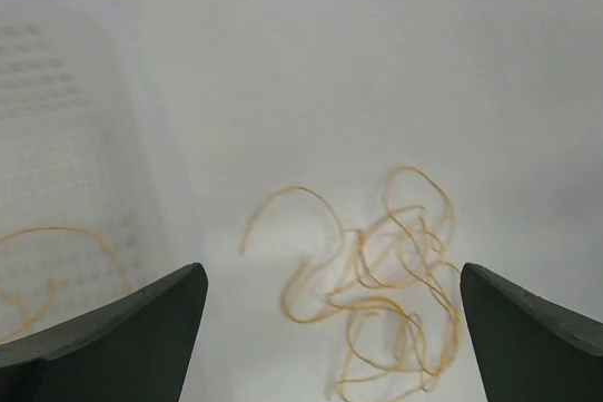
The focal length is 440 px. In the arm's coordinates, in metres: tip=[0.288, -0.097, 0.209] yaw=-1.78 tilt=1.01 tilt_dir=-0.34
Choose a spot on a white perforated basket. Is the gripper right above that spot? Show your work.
White perforated basket: at (75, 146)
Going straight down, the gripper lands at: (283, 272)
Offset right in the picture: about -0.153 m
Offset up in the picture: about 0.090 m
Picture right, in the arm's axes = (cos(yaw), sin(yaw)) = (cos(-1.78), sin(-1.78)) = (-0.208, -0.978)
Picture up, in the arm's axes = (-sin(yaw), cos(yaw)) = (0.978, -0.208)
Move = offset right * picture right + offset up * picture up = -0.153 * (-0.208, -0.978) + 0.090 * (0.978, -0.208) = (0.120, 0.131) m
Target = tip + move = (0.288, -0.097) + (0.120, 0.131) = (0.408, 0.034) m
Distance to move = sqrt(0.120^2 + 0.131^2) = 0.178 m
Lined up (within 0.02 m)? 0.178 >= 0.02, so no
